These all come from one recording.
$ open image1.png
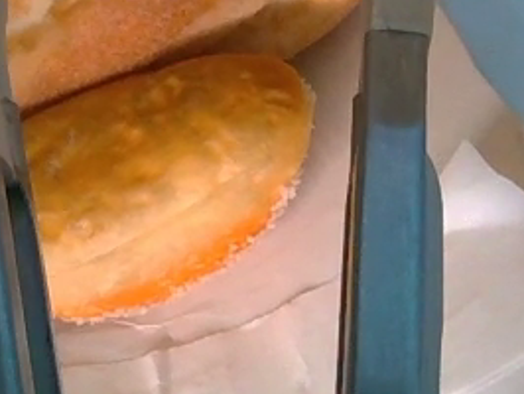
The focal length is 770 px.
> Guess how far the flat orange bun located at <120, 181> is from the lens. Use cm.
Approximately 18.1 centimeters
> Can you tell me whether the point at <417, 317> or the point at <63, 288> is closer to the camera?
The point at <417, 317>
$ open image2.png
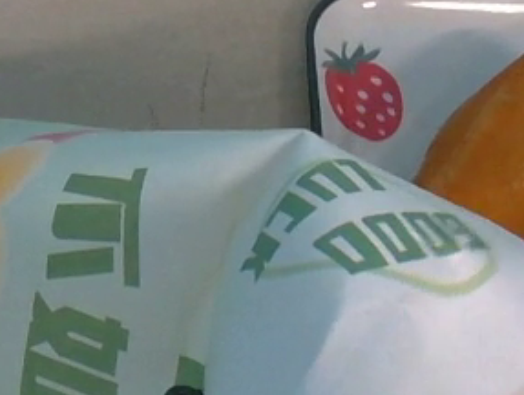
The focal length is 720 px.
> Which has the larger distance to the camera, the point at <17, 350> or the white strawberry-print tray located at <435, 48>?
The white strawberry-print tray located at <435, 48>
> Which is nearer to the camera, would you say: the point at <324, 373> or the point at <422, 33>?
The point at <324, 373>
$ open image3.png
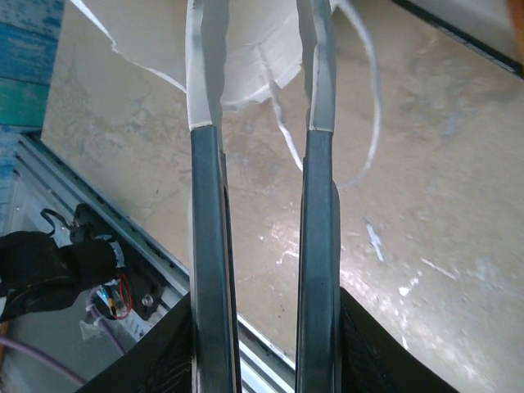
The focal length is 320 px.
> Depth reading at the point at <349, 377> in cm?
Approximately 7.6 centimeters
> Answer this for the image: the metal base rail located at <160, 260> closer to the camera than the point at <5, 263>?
No
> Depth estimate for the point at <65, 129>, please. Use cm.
Approximately 49.3 centimeters
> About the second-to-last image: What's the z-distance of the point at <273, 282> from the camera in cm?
Approximately 9.2 centimeters
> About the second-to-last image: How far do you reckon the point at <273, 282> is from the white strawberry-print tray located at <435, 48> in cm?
Approximately 34.9 centimeters
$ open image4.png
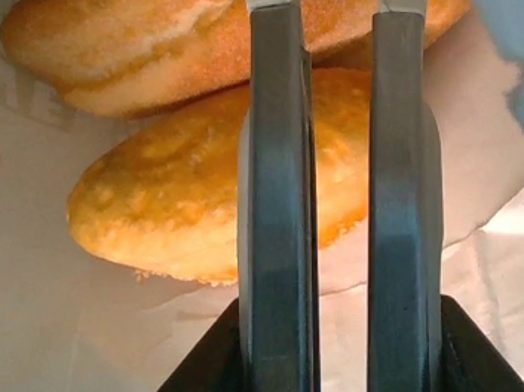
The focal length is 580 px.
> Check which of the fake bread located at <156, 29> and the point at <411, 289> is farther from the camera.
The fake bread located at <156, 29>
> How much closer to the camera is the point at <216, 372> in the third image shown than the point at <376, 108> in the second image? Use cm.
32.0 centimeters
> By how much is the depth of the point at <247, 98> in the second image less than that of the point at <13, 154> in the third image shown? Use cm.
18.6 centimeters
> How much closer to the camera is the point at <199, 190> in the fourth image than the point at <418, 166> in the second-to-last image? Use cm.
7.6 centimeters
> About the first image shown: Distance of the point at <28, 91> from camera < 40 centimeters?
Yes
